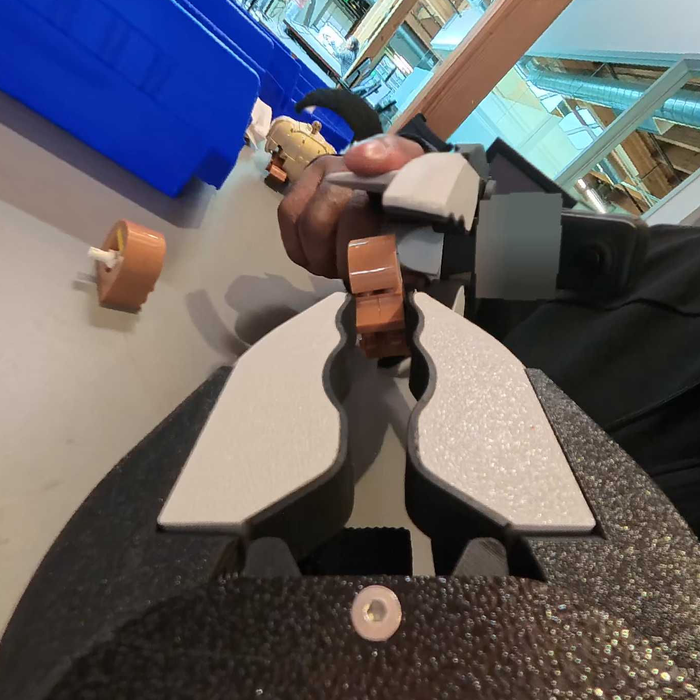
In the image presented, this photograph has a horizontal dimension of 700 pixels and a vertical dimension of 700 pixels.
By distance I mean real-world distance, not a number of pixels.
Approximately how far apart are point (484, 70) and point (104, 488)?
72.24 inches

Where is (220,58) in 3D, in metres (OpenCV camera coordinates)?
(-0.070, -0.161, 0.225)

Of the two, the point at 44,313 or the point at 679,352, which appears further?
the point at 679,352

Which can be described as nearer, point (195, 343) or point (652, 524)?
point (652, 524)

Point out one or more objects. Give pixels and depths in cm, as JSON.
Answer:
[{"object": "blue bins", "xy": [76, 17], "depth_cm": 21.5}, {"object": "small brown brick assembly", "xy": [375, 293], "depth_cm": 13.2}, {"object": "white axle", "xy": [103, 255], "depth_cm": 19.4}]

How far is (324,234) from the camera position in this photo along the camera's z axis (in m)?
0.218

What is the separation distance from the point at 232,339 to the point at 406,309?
0.141m

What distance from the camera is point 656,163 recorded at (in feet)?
13.072

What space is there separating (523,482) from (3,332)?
0.179 metres

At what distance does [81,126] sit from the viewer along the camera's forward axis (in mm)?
254

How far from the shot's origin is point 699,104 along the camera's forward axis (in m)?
2.532

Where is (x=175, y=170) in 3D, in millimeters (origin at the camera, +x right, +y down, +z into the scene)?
(-112, -118, 274)

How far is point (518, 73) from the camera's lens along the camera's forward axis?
4.588m

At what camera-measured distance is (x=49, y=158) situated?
234 millimetres

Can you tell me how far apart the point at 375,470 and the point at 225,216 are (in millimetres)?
224

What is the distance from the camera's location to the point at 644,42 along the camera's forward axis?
8.856ft

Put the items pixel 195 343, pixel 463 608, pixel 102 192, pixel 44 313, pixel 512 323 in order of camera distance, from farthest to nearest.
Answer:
pixel 512 323 → pixel 102 192 → pixel 195 343 → pixel 44 313 → pixel 463 608

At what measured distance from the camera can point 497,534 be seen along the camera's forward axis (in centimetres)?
6.2
